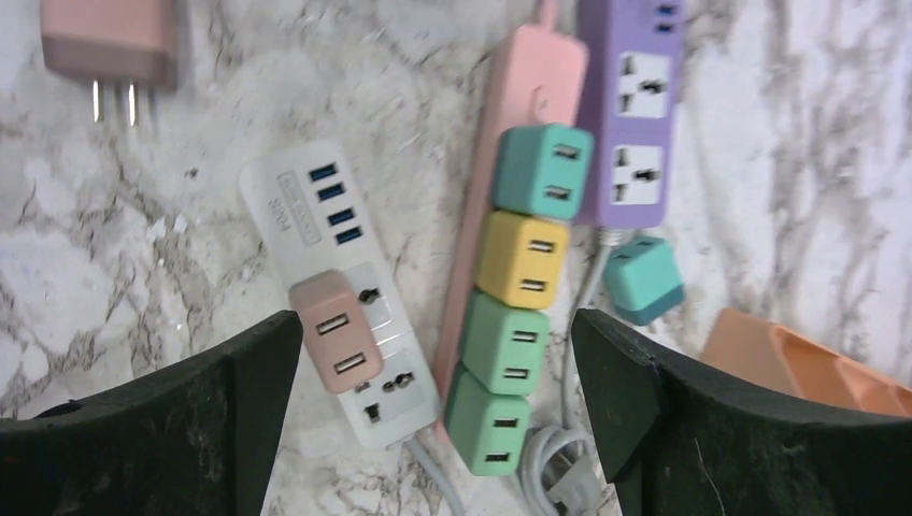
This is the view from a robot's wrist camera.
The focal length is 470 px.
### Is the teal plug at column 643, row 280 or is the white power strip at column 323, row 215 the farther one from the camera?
the teal plug

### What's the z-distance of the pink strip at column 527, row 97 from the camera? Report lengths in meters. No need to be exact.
0.24 meters

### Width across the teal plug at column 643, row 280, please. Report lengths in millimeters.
48 millimeters

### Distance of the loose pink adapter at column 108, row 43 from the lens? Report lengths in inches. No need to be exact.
7 inches

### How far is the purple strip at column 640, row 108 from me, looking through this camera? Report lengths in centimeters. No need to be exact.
26 centimeters

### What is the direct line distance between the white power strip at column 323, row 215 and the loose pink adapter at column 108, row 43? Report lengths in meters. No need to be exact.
0.10 meters

